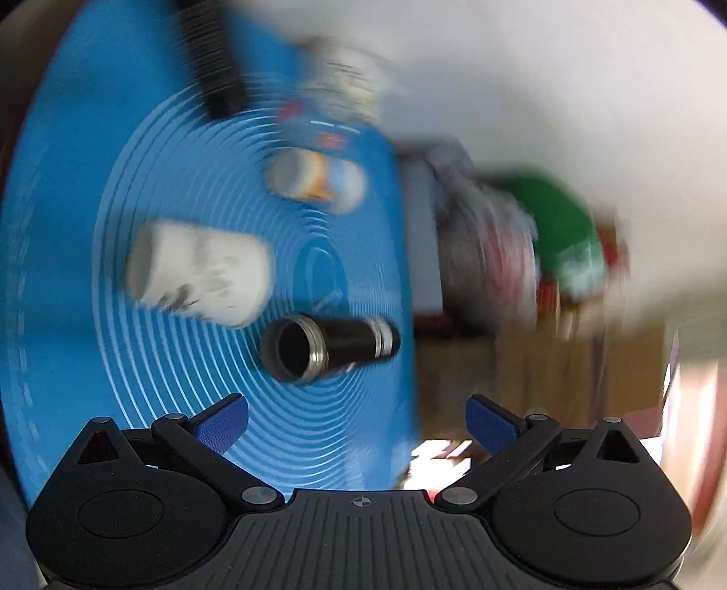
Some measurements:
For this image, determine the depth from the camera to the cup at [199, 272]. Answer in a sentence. Seen from the camera, the cup at [199, 272] lies at a depth of 18.2 cm.
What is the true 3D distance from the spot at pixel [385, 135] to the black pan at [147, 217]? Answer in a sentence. I can't tell, because I don't see any black pan.
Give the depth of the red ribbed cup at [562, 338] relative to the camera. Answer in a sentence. The camera can't see the red ribbed cup from here.
